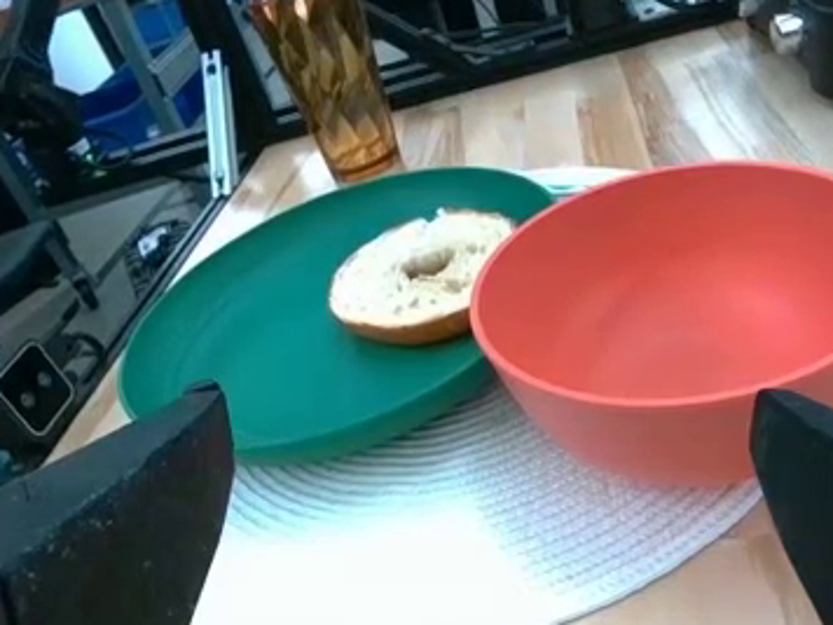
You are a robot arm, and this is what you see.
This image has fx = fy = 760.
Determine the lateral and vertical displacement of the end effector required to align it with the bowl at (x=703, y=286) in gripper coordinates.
The gripper should go 11.1 centimeters right and 5.8 centimeters down.
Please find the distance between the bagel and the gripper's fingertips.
30.4 centimeters, roughly.
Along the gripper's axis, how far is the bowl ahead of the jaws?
Approximately 21.6 centimeters.
